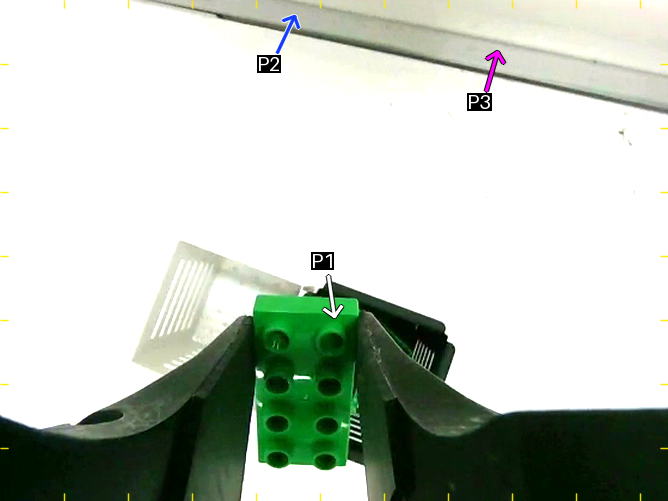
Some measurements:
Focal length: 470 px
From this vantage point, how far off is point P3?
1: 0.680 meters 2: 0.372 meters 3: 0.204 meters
2
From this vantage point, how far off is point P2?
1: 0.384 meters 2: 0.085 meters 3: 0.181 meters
1
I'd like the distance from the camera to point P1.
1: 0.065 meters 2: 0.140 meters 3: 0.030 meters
2
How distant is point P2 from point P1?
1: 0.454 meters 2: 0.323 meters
2
